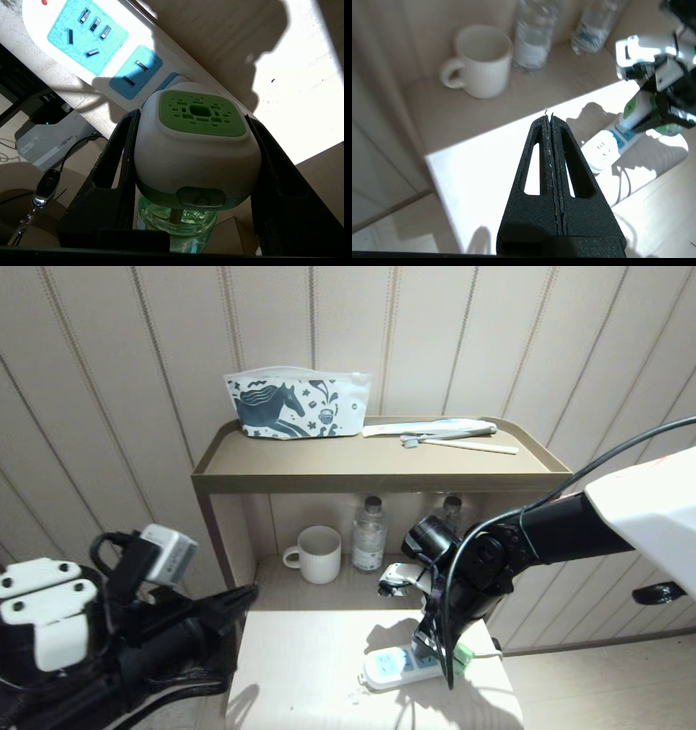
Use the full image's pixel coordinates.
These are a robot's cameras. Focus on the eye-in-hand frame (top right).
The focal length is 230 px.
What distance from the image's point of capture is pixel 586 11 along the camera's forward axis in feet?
1.539

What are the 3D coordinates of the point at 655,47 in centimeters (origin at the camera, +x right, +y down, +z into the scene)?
(15.3, -9.5, 27.0)

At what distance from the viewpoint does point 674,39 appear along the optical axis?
0.878 feet

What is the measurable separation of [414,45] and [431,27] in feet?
0.139

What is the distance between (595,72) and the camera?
54.9 cm

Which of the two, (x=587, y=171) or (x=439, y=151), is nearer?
(x=587, y=171)

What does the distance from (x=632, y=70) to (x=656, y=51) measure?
40mm

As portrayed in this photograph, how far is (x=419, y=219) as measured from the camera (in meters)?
0.996

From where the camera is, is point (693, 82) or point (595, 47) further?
point (595, 47)

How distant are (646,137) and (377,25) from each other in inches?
19.80

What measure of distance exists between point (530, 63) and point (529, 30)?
0.074 m

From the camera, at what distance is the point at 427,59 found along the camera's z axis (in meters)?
0.428

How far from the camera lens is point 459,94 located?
0.454 m

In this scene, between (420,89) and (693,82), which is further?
(420,89)

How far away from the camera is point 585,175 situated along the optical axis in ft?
0.311

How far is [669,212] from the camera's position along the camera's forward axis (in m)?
1.226

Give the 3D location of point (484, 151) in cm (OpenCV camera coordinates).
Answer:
(-6.8, 3.8, 40.0)

